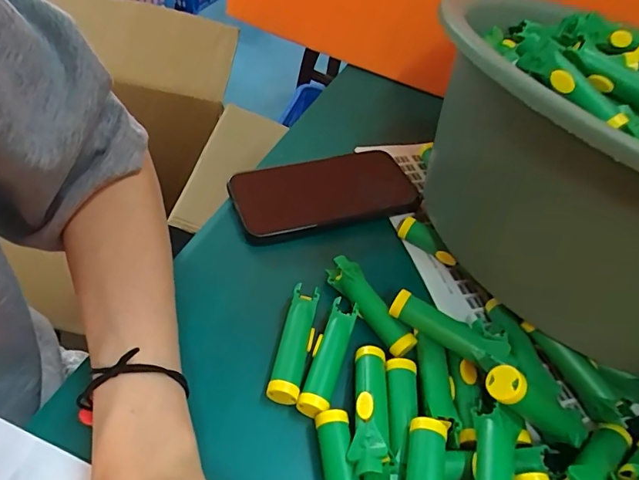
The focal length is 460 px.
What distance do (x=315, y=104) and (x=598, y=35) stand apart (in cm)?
31.4

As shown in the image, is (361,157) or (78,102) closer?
(78,102)

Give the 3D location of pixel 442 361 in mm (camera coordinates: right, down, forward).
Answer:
(80, 80, 306)

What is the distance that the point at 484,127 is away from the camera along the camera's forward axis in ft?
0.937

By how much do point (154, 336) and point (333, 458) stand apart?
0.394 feet

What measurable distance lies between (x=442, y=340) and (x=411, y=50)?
0.341 meters

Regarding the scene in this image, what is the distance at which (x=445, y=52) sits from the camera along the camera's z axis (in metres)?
0.498

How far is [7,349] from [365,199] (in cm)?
29.6

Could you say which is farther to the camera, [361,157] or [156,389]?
[361,157]

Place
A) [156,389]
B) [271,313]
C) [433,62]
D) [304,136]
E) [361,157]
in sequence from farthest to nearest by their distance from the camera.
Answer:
[304,136]
[433,62]
[361,157]
[271,313]
[156,389]

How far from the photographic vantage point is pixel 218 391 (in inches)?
11.43

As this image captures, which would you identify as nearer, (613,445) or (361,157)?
(613,445)

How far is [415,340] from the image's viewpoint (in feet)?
1.011

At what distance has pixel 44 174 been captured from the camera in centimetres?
24.7

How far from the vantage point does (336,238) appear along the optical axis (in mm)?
387

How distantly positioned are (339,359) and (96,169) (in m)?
0.201

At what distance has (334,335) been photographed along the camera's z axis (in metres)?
0.307

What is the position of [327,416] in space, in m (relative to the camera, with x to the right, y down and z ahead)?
(0.005, 0.101, 0.263)

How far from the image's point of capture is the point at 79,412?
248 mm

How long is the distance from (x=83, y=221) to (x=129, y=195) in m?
0.034

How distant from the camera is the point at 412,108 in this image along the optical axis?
1.896 feet

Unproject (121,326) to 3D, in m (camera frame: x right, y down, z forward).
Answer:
(-0.111, 0.049, 0.249)

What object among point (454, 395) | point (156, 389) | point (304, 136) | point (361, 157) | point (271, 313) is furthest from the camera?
point (304, 136)
